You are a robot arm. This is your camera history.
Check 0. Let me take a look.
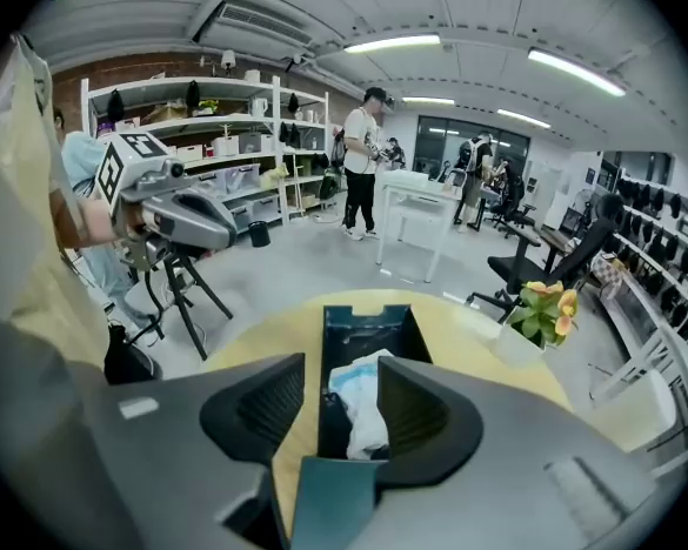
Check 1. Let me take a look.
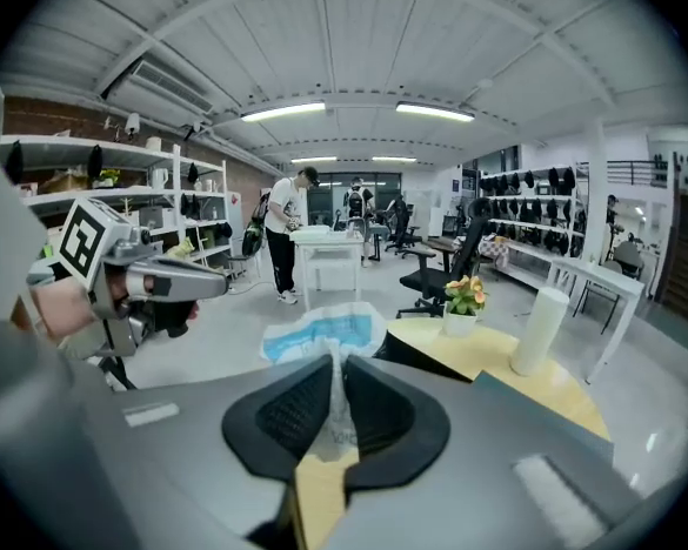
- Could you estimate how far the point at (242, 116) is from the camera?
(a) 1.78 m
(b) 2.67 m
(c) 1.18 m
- a
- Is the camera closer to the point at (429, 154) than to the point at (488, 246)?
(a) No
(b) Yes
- a
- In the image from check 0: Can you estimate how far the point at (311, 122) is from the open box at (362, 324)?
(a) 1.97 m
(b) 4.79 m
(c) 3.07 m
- c
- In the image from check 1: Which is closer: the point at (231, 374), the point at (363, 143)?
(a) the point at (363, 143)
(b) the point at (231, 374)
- b
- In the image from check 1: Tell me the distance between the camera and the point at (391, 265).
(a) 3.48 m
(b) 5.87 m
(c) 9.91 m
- a
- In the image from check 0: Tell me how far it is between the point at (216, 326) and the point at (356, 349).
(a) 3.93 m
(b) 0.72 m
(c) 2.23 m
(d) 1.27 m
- d
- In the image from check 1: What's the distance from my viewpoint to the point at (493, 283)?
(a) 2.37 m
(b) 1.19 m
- a
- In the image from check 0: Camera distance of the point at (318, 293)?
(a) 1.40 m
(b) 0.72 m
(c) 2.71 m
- a
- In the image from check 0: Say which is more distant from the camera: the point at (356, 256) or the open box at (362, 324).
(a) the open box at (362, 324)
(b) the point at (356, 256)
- b
